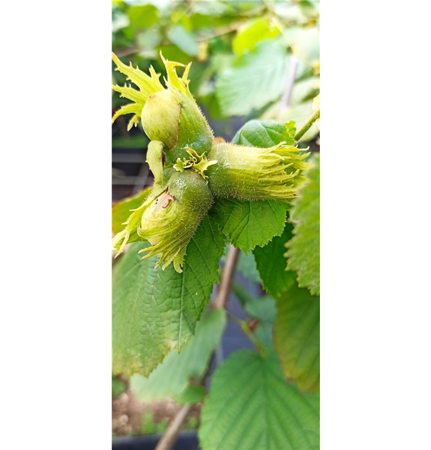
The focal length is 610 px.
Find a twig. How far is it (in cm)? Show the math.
Position in the image: (227, 277)
Edge pixels: (219, 307), (235, 247)
Apparent size = sqrt((235 - 219)**2 + (307 - 247)**2) = 62 px
Actual size ~ 3.0 cm
Distance = focal length * actual size / apparent size = 610 * 3.0 / 62 = 29.5 cm
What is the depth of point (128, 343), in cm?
23.2
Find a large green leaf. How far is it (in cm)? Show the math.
Position in the image: (161, 302)
Edge pixels: (113, 370), (213, 227)
Apparent size = sqrt((213 - 113)**2 + (370 - 227)**2) = 174 px
Actual size ~ 6.5 cm
Distance = focal length * actual size / apparent size = 610 * 6.5 / 174 = 22.8 cm
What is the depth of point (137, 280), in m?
0.233
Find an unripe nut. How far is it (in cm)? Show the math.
Position in the image: (162, 117)
Edge pixels: (159, 92), (167, 147)
Apparent size = sqrt((167 - 159)**2 + (147 - 92)**2) = 56 px
Actual size ~ 1.9 cm
Distance = focal length * actual size / apparent size = 610 * 1.9 / 56 = 20.7 cm
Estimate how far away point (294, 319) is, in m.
0.248
